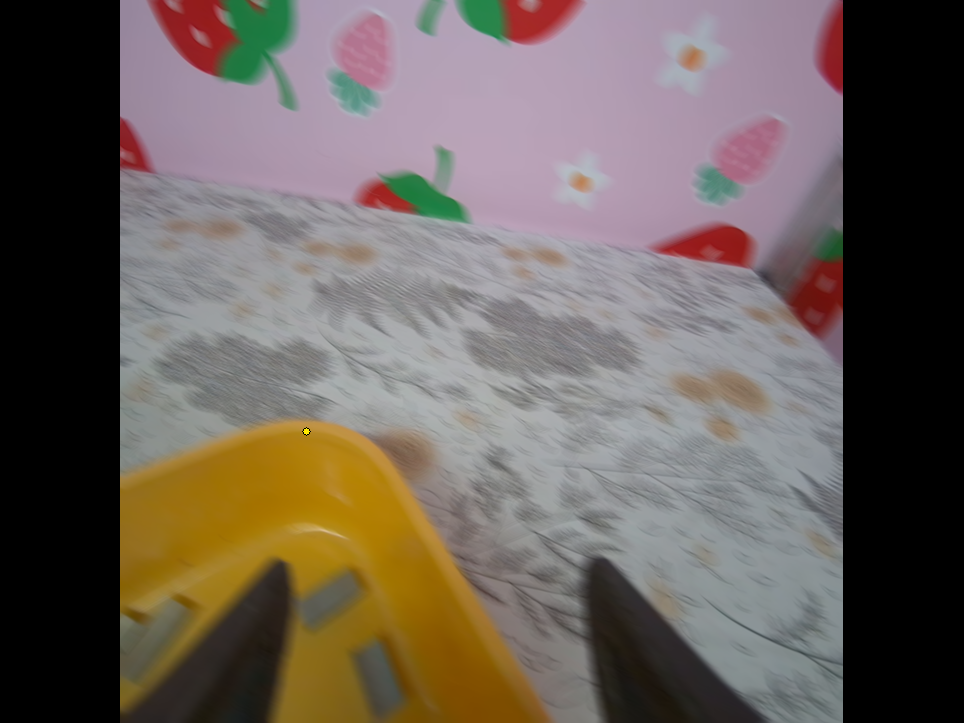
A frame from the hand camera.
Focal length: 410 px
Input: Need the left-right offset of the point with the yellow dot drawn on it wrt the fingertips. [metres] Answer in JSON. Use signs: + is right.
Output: {"right_m": -0.057}
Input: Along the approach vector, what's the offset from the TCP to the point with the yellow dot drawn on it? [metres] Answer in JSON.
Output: {"answer_m": 0.086}
